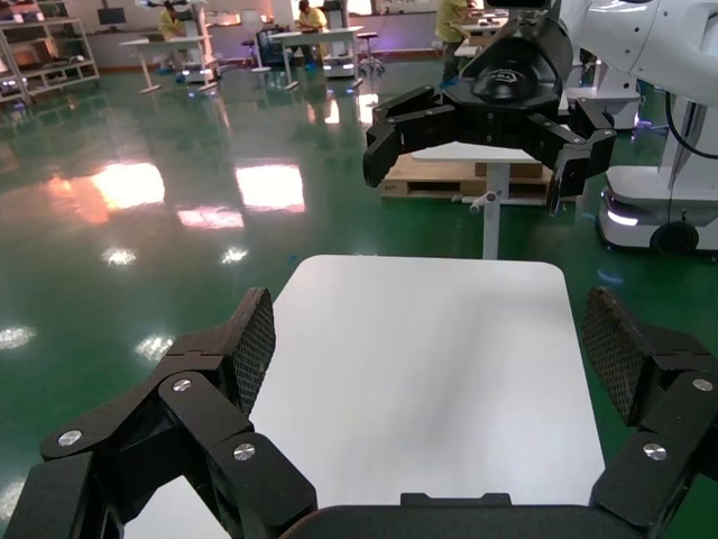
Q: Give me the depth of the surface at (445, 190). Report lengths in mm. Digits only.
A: 2910
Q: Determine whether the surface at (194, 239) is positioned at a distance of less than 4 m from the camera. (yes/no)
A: yes
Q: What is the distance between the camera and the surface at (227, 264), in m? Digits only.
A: 2.401
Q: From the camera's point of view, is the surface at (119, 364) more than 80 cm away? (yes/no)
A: yes
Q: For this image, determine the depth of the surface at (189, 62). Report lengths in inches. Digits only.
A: 222.7
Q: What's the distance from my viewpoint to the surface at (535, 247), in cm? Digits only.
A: 206.9
